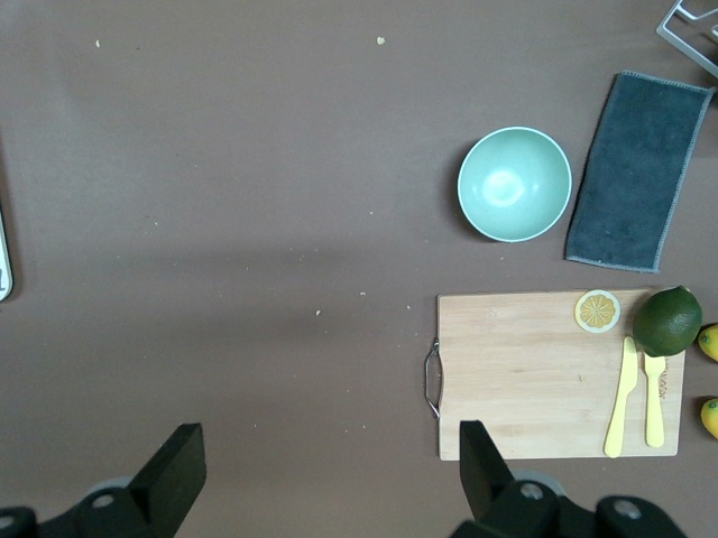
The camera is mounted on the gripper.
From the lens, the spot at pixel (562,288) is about 576 mm away.
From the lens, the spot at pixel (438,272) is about 577 mm away.
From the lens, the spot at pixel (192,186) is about 569 mm away.
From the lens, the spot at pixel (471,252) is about 572 mm away.
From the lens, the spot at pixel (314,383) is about 606 mm away.
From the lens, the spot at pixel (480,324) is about 576 mm away.
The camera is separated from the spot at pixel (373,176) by 560 mm.
